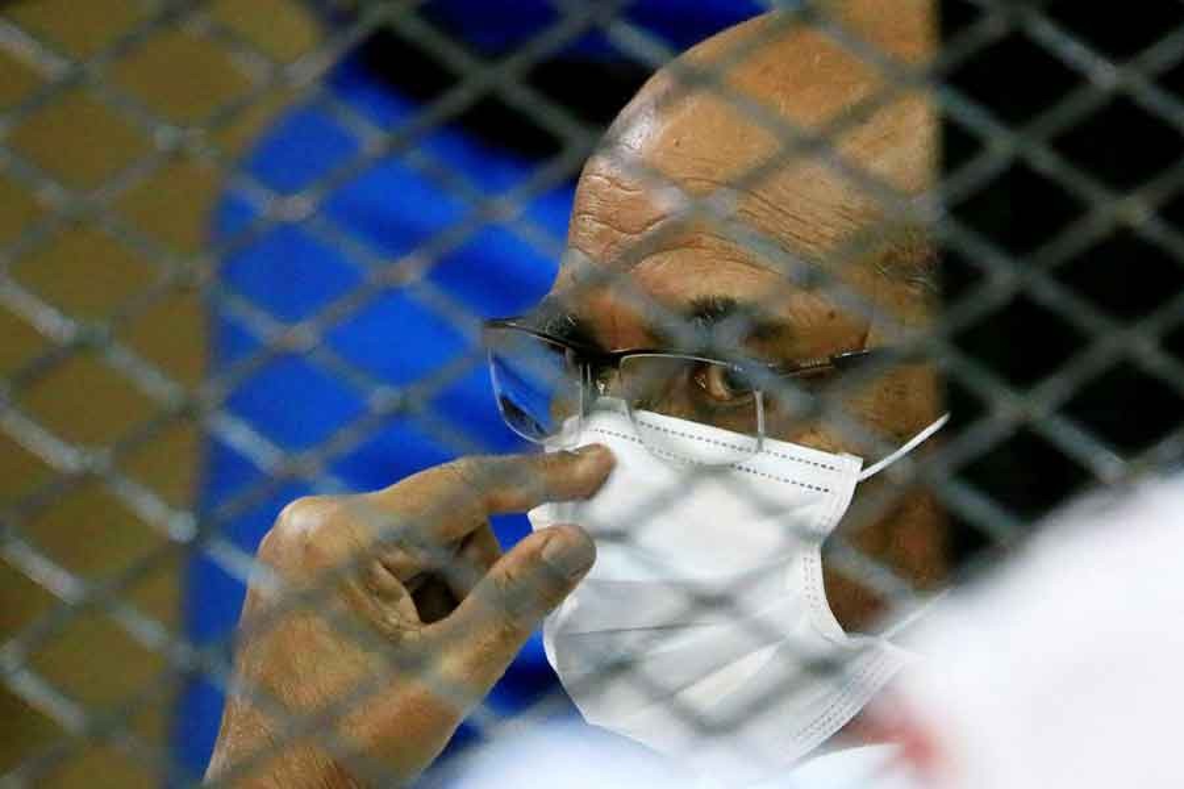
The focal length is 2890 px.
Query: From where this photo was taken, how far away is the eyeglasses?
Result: 103.1 centimeters
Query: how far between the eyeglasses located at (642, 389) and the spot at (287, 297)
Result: 36.1 centimeters
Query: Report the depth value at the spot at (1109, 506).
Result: 65.9 centimeters
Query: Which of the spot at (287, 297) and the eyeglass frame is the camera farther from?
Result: the spot at (287, 297)
